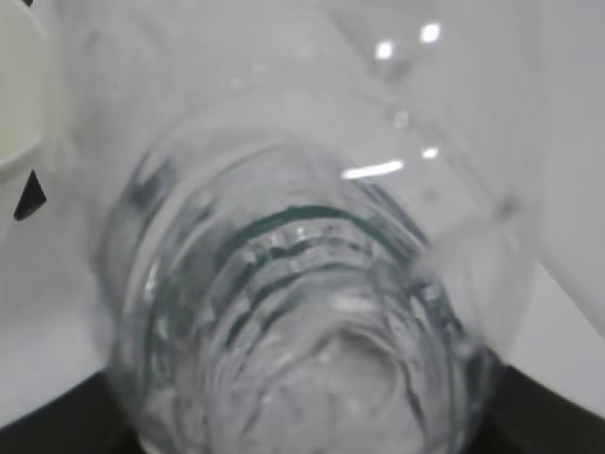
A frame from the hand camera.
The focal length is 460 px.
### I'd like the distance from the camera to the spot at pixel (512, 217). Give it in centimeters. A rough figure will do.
46 centimeters.

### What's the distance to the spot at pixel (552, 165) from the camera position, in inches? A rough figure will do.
18 inches.

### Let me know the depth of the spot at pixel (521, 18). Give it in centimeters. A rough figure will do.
41 centimeters.

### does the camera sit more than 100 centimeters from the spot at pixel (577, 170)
No.

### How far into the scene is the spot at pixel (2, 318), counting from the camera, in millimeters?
235 millimeters.

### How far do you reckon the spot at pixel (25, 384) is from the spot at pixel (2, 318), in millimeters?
36 millimeters.

